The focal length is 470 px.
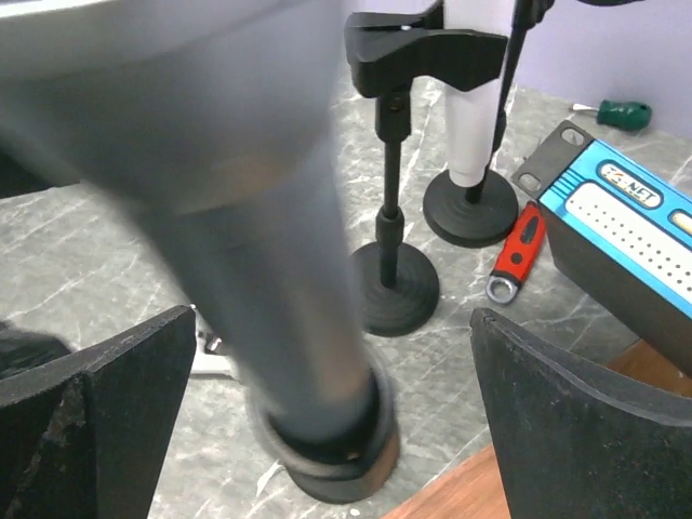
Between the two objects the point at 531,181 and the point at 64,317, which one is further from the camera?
the point at 64,317

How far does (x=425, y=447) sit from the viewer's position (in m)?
0.437

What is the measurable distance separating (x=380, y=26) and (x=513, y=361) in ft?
0.650

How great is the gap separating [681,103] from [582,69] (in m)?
0.122

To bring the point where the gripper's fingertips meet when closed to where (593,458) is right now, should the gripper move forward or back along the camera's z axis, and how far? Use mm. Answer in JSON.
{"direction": "back", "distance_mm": 76}

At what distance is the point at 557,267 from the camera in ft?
1.685

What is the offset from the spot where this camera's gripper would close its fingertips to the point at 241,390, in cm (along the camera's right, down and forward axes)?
(-10.0, 11.4, 32.4)

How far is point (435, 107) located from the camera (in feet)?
2.092

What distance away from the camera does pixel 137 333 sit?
0.384 feet

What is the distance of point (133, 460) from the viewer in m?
0.109

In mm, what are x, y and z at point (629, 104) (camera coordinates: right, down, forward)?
(355, -194, 578)

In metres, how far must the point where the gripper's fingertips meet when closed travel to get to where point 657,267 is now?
0.170

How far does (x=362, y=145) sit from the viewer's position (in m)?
0.614

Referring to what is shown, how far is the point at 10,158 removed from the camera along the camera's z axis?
0.185m

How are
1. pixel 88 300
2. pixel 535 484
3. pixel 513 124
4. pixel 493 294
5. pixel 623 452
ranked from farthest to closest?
pixel 513 124 → pixel 88 300 → pixel 493 294 → pixel 535 484 → pixel 623 452

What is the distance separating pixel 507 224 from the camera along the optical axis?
527mm

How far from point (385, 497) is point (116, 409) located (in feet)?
1.234

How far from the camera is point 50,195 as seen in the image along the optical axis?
60.9cm

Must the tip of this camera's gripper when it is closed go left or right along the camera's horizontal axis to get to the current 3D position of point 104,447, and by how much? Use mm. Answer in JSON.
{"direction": "left", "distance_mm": 45}

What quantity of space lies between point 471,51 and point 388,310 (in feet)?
0.972

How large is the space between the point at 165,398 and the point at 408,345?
14.88 inches

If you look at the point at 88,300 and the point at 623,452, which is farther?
the point at 88,300

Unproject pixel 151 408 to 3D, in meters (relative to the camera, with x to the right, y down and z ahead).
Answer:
(-0.049, 0.037, 0.118)

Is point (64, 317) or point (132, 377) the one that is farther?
point (64, 317)

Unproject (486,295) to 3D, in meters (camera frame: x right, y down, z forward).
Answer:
(0.151, 0.039, 0.504)

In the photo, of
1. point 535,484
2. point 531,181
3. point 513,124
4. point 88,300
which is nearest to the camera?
point 535,484

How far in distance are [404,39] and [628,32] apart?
1.446 ft
